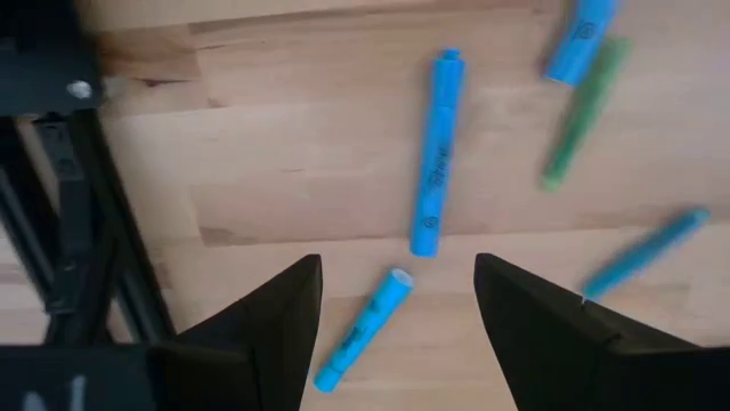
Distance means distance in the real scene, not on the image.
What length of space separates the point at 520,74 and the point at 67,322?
0.968 feet

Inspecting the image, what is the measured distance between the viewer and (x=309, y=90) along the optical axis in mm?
214

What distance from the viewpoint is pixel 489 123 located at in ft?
0.71

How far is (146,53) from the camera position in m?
0.21

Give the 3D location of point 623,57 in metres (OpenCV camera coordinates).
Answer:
(0.139, -0.082, 0.199)

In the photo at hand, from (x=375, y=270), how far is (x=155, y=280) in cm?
16.5

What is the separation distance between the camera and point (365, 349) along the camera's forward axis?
29.4 centimetres

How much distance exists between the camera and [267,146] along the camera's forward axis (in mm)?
229

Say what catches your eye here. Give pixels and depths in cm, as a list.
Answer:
- blue marker (434,153): 21.6 cm

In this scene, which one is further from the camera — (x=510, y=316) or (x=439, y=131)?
(x=439, y=131)

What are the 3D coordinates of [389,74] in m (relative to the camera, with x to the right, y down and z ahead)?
(0.012, -0.076, 0.209)

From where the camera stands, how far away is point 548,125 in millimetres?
216

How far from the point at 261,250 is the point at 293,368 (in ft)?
0.63

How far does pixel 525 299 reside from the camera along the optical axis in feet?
0.26

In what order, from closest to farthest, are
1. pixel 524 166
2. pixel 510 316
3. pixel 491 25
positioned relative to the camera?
pixel 510 316, pixel 491 25, pixel 524 166

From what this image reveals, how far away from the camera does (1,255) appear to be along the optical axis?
0.869 ft

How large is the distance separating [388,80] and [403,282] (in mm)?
130

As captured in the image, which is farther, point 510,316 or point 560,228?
point 560,228
